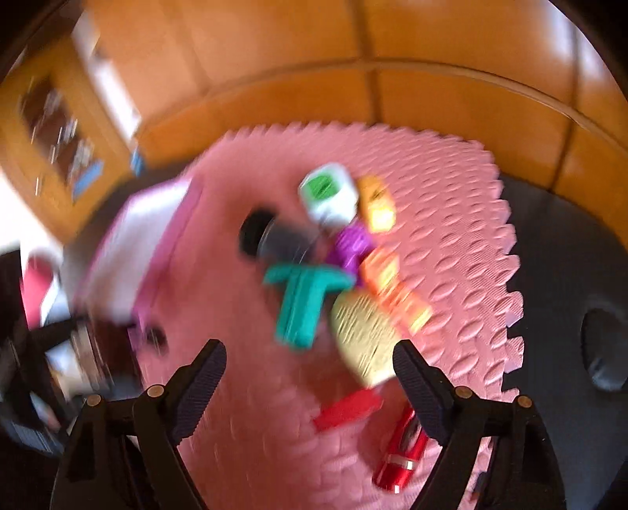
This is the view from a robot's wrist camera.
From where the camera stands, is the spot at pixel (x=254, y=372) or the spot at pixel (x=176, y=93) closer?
The spot at pixel (x=254, y=372).
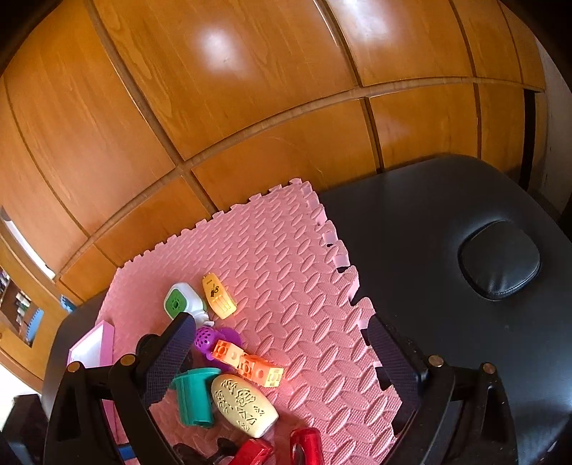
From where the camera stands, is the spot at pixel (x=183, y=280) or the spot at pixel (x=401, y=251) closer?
The spot at pixel (x=401, y=251).
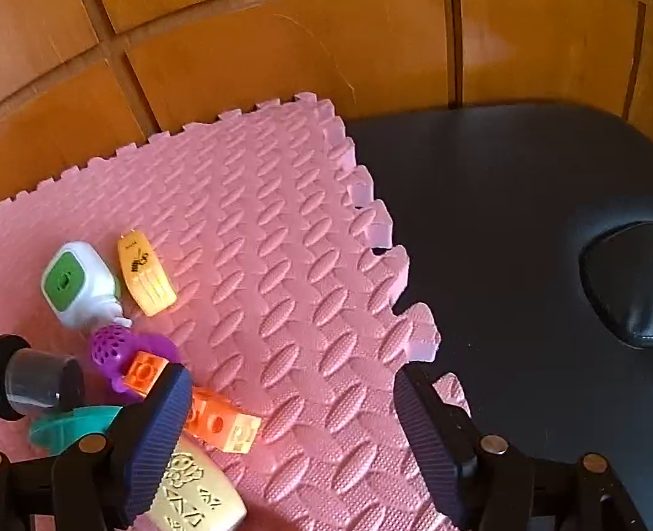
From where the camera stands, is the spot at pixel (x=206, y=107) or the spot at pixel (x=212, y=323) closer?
The spot at pixel (x=212, y=323).
